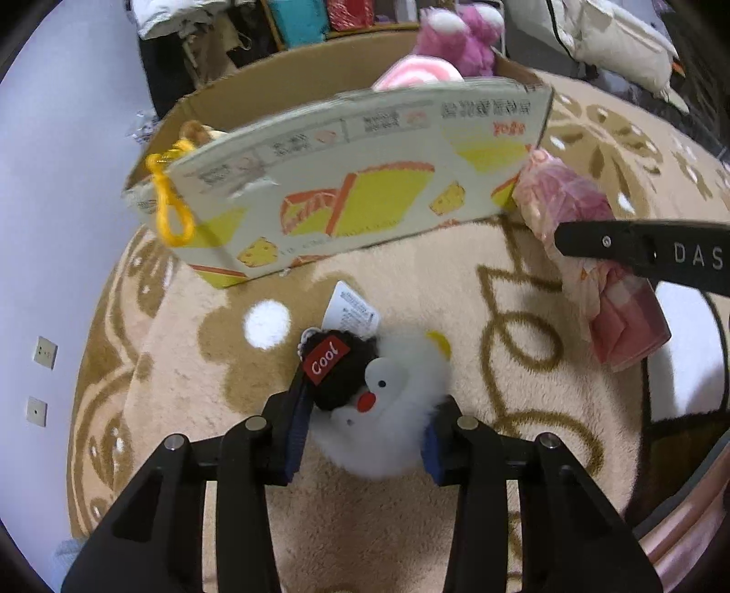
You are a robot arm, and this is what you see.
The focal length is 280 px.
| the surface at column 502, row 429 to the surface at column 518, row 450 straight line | 0.068 m. |
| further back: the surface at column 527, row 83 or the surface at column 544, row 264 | The surface at column 544, row 264. |
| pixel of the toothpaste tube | Not in frame. |
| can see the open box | Yep. |
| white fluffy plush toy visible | Yep. |
